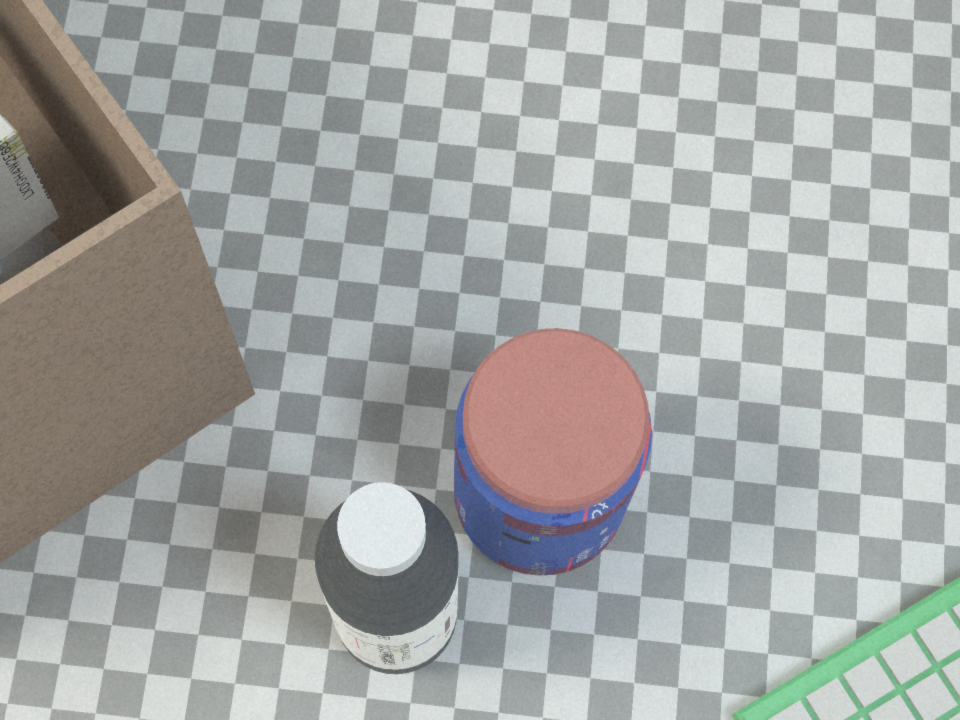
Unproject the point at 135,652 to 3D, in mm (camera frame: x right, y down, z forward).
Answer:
(-149, 127, 707)

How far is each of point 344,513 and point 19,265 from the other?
18.6 cm

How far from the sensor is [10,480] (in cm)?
64.9

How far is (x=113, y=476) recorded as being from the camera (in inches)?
28.27

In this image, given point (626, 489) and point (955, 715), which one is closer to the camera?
point (626, 489)

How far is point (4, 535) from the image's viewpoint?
694 mm

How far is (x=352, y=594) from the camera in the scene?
584 millimetres

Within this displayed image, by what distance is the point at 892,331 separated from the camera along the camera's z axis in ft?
2.499

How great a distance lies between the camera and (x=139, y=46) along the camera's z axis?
0.803 meters

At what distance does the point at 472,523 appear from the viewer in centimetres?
68.8

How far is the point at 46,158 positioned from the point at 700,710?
0.398 metres

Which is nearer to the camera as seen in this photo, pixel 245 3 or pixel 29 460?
pixel 29 460

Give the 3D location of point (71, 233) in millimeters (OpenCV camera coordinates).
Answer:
(-192, -60, 767)

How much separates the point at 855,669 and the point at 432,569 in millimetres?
215

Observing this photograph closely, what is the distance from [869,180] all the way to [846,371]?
0.099m

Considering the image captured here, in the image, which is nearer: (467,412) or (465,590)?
(467,412)

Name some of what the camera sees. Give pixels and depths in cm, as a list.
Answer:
- jar (549, 450): 61.4 cm

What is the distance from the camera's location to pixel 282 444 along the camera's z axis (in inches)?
29.08
